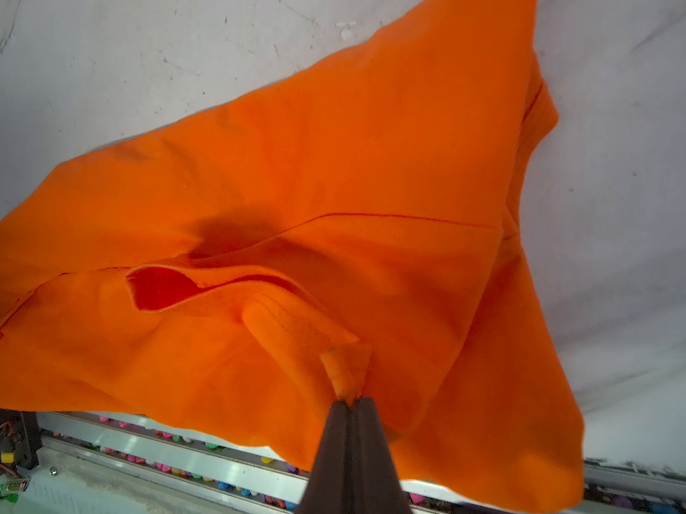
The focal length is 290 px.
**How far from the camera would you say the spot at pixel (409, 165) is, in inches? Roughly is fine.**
5 inches

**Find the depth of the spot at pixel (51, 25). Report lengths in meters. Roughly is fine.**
0.22 meters

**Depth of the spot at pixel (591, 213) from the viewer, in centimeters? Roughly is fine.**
12 centimeters

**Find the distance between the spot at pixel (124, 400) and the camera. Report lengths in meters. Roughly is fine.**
0.22 meters

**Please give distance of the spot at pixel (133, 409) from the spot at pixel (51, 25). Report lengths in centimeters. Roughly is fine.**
28 centimeters

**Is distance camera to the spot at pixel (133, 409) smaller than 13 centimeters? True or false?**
false

